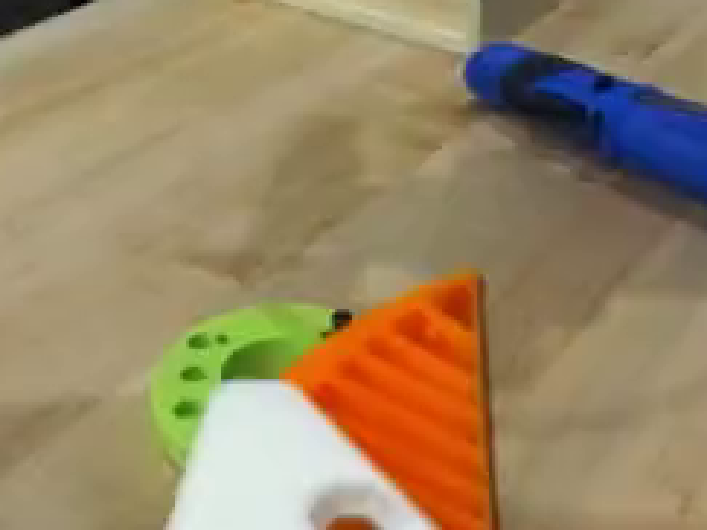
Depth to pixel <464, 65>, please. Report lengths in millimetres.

604

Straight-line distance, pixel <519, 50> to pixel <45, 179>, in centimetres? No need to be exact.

26

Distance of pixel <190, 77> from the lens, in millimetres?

661

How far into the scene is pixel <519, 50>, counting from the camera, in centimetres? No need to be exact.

59

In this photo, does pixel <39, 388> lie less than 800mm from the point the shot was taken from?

yes

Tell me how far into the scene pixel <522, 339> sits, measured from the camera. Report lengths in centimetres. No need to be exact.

44

